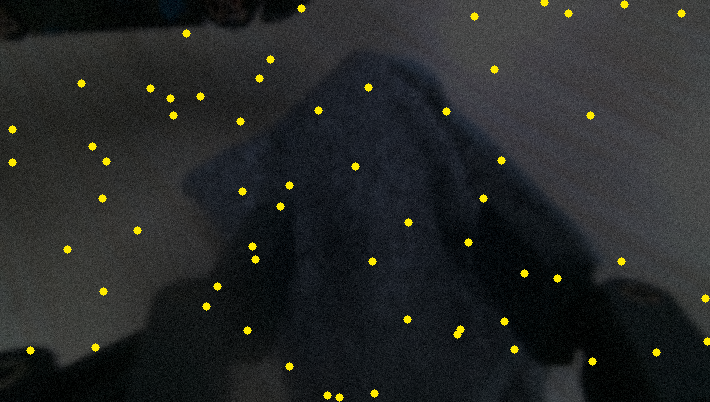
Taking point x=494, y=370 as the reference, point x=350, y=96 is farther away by 5.6cm.
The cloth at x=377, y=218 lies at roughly 10.6cm from the camera.
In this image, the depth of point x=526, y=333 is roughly 7.7cm.
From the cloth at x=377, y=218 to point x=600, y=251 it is 9.5cm.
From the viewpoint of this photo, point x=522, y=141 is 16.7cm away.
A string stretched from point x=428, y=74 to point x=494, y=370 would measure 11.8cm.
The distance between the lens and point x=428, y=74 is 15.8cm.
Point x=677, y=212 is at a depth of 14.5cm.
